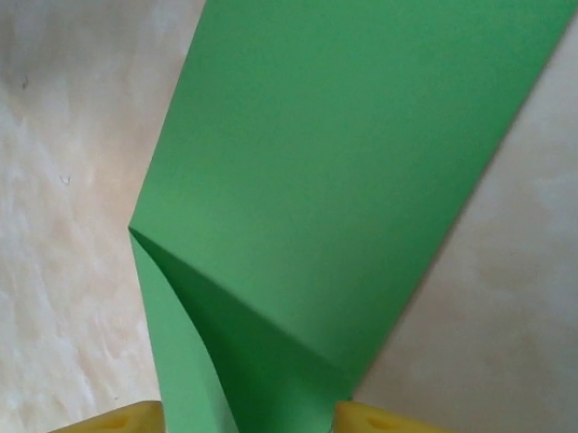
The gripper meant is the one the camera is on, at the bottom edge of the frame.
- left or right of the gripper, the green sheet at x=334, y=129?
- right
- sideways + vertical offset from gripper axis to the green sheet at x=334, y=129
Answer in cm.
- 2.3 centimeters right, 5.5 centimeters up
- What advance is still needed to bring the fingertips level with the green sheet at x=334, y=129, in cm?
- 4.8 centimeters
